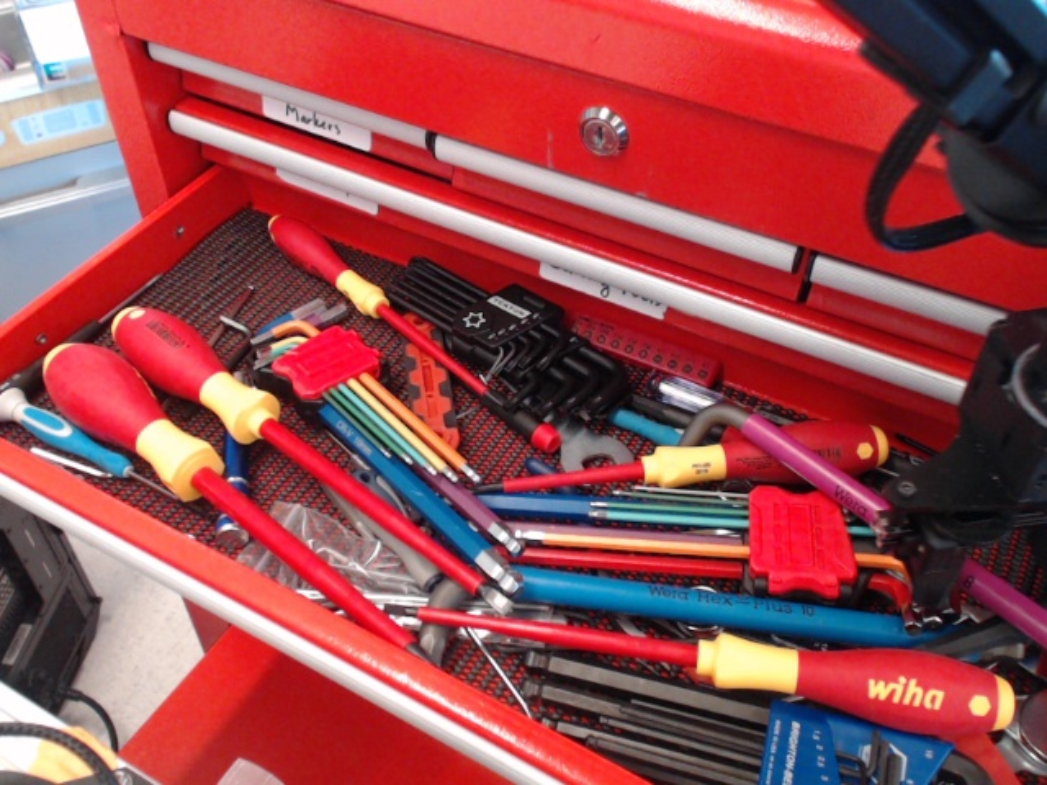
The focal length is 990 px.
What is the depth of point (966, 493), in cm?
32.7
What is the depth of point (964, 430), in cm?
34.3
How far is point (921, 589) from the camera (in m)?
0.353
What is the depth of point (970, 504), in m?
0.324
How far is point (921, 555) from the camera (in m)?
0.340
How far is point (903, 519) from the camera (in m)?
0.335
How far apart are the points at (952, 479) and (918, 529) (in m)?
0.021
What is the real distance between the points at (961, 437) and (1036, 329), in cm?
4.7
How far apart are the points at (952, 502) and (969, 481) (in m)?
0.011
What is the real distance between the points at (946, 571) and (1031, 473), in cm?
5.0
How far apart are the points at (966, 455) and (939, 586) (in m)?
0.050
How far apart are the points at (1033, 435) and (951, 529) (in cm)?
4.6
